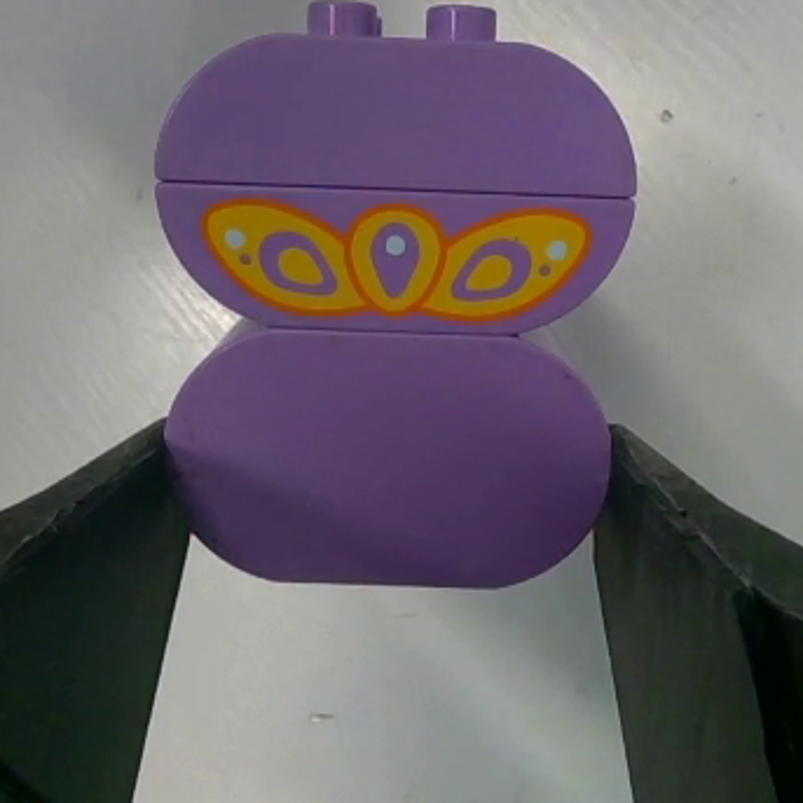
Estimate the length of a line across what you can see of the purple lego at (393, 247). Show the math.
Real size ≈ 7.4 cm
Opposite edges: (386, 582), (398, 39)
Size in pixels = √((398 − 386)² + (582 − 39)²) = 543 px
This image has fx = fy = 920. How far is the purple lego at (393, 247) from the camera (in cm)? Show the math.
Depth = focal length × real size / size in pixels = 920 × 7.4 / 543 = 12.5 cm
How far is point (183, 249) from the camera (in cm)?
11.9
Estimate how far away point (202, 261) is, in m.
0.120
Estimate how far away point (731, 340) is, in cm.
22.4
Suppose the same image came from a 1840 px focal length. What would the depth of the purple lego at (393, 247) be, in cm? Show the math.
Depth = focal length × real size / size in pixels = 1840 × 7.4 / 543 = 25.1 cm
